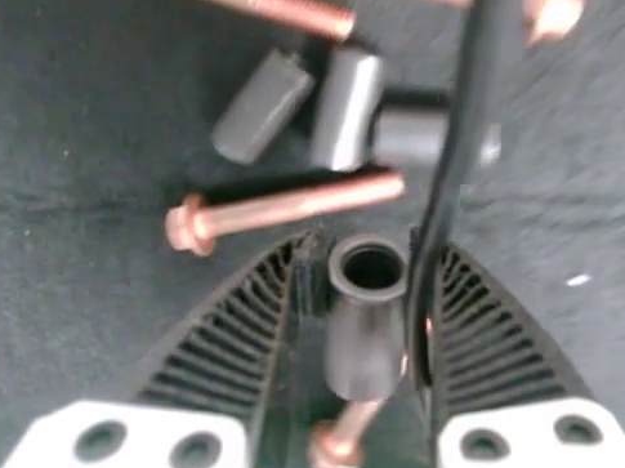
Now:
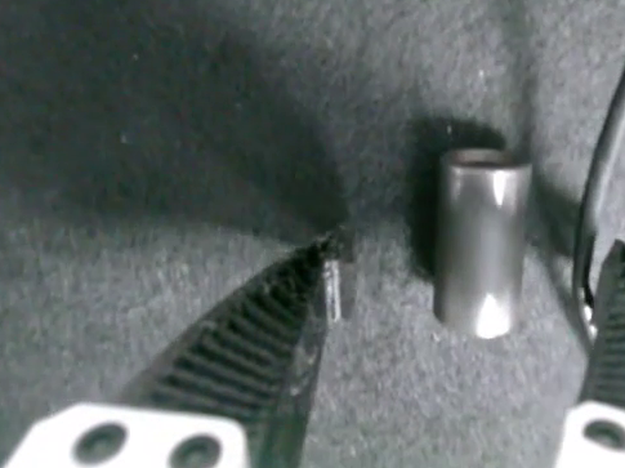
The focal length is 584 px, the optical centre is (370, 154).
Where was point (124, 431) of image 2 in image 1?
on the gripper
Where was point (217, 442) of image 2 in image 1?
on the gripper
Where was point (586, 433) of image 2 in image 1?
on the gripper
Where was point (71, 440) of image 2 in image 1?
on the gripper
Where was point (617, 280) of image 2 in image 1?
on the gripper
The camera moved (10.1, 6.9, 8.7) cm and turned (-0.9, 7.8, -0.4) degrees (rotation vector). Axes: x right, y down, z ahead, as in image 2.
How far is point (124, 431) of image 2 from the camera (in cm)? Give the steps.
Same point in image 1: it moves with the camera, so can't triangulate
Depth ≈ 7.5 cm
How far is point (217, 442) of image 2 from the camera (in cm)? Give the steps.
Same point in image 1: it moves with the camera, so can't triangulate
Depth ≈ 7.2 cm
